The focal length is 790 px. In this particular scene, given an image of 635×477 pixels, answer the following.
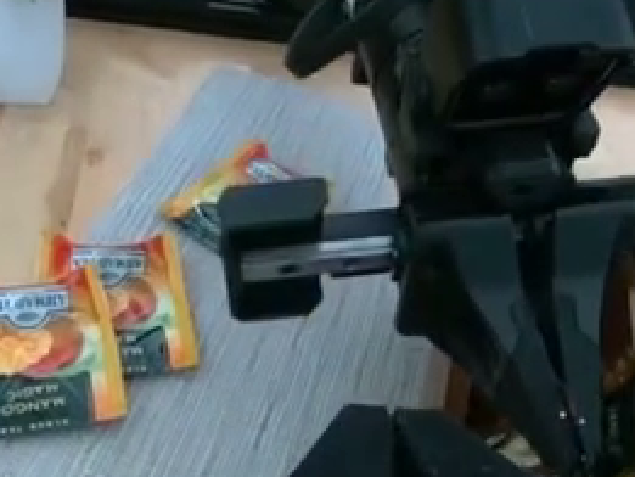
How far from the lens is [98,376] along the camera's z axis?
30.1 cm

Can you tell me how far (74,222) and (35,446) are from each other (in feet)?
0.418

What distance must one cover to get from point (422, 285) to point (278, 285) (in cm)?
5.1

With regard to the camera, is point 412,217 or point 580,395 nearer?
point 580,395

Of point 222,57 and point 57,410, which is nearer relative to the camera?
point 57,410

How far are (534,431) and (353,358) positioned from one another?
0.136 meters

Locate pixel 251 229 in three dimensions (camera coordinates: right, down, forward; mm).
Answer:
(-20, -2, 238)

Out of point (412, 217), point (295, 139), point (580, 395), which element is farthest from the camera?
point (295, 139)

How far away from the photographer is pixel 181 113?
465 mm

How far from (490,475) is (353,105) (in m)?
0.441

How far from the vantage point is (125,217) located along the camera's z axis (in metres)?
0.387

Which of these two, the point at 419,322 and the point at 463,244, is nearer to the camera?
the point at 463,244

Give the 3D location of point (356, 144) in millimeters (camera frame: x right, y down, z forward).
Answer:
(23, -55, 473)

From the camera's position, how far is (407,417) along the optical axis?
95 millimetres

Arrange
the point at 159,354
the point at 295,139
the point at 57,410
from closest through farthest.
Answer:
the point at 57,410 < the point at 159,354 < the point at 295,139

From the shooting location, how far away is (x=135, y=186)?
40.7 centimetres

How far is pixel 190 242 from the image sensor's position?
38.1cm

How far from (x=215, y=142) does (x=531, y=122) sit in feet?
0.794

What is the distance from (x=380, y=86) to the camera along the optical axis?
11.04 inches

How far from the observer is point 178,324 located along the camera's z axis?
0.334m

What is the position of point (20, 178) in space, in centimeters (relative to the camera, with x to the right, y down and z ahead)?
(-14.8, -2.9, 39.6)

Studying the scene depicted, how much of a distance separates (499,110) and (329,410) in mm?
145

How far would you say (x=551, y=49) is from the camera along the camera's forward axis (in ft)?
0.679
